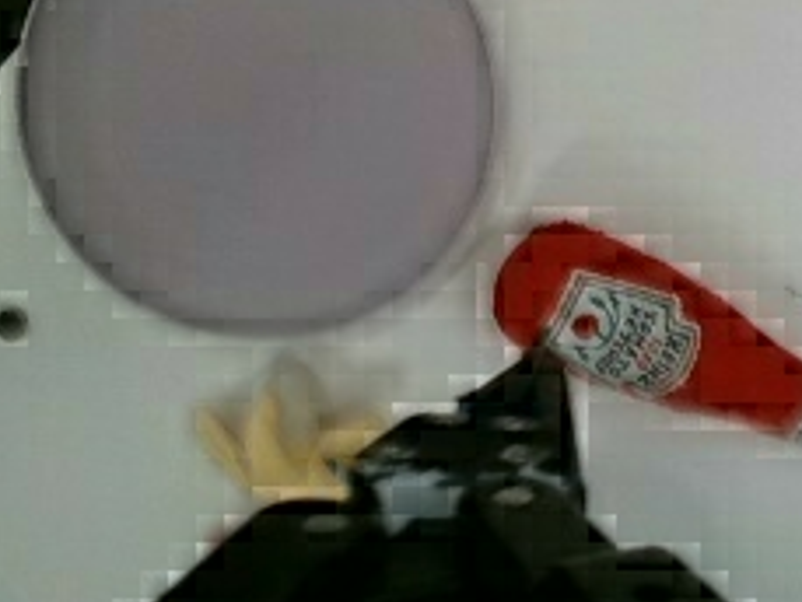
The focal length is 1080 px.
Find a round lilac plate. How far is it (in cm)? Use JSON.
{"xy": [257, 92], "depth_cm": 55.7}
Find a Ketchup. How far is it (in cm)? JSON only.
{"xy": [660, 348], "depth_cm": 53.9}
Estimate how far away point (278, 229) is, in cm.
56.1
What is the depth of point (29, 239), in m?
0.556
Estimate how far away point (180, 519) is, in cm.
55.8
